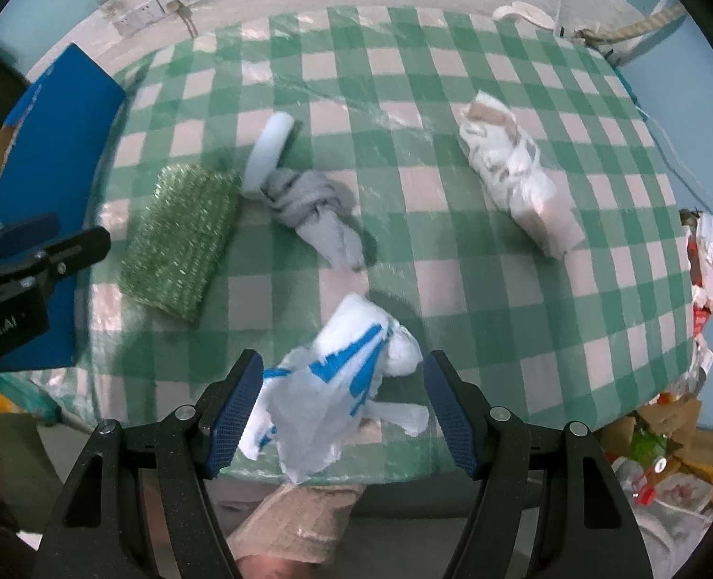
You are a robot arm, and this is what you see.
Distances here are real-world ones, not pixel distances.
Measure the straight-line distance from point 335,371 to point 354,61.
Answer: 9.6 inches
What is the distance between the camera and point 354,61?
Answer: 7.7 inches
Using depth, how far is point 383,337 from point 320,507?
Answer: 9.7 inches
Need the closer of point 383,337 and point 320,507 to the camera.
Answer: point 383,337
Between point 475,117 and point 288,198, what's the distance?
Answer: 5.0 inches
